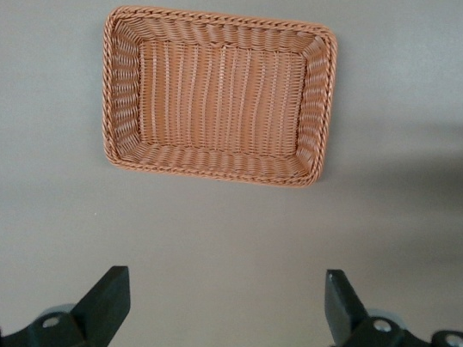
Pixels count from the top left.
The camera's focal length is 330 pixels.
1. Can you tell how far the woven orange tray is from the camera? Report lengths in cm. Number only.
55.8
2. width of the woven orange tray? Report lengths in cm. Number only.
24.2
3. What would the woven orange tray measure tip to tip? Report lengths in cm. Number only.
34.3
